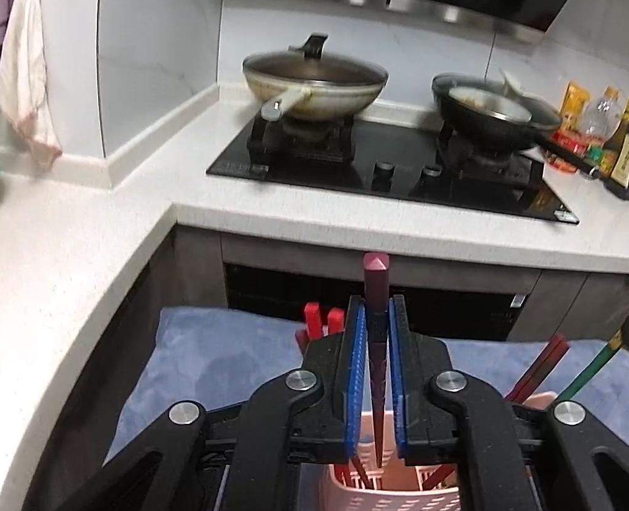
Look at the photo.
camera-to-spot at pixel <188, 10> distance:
73 centimetres
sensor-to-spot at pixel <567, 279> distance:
64 centimetres
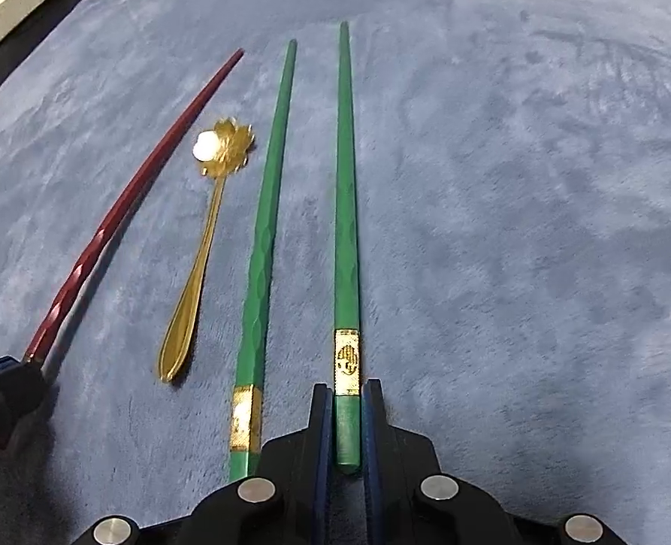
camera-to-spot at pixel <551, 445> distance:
11 centimetres
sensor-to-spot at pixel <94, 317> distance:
17 centimetres
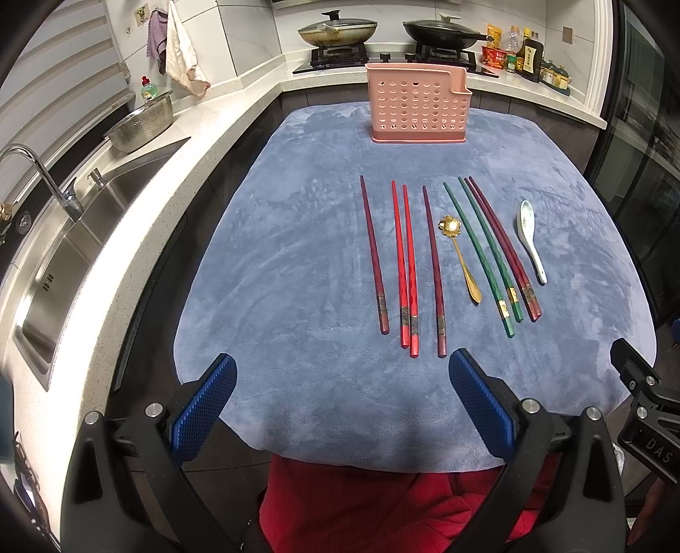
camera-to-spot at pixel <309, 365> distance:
23 centimetres
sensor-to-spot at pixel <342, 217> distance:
33 centimetres
